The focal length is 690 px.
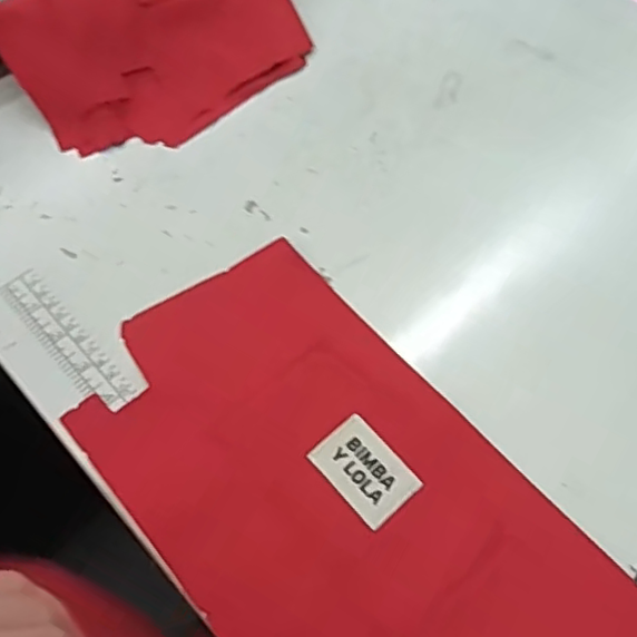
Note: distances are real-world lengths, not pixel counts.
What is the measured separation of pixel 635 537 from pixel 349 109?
311 millimetres

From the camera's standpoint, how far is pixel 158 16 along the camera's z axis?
1.541 feet

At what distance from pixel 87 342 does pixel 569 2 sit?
43.5 centimetres

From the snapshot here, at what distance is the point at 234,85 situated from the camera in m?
0.476

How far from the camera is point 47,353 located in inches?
14.74

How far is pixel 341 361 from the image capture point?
0.375 metres

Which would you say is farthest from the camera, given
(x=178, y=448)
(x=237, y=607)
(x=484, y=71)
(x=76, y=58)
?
(x=484, y=71)

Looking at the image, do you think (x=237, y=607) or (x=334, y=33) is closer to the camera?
(x=237, y=607)

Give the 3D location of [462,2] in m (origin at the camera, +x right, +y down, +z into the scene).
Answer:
(0.113, -0.248, 0.539)

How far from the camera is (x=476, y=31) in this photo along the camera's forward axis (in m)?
0.521

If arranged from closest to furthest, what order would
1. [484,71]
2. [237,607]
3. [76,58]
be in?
[237,607] < [76,58] < [484,71]

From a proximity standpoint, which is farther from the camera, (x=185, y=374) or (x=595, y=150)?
(x=595, y=150)

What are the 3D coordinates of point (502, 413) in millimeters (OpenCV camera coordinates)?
(99, 51, 377)

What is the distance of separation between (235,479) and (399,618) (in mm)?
100

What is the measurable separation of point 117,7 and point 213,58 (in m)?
0.071

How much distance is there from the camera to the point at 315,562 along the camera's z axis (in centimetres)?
32.6

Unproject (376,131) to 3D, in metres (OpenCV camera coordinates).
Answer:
(0.039, -0.125, 0.462)

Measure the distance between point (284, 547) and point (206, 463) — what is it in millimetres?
57

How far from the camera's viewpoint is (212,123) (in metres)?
0.467

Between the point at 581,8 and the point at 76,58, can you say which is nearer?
the point at 76,58

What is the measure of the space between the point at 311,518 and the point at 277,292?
0.128 m

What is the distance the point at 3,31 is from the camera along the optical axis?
0.445 m

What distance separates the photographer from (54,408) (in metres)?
0.357
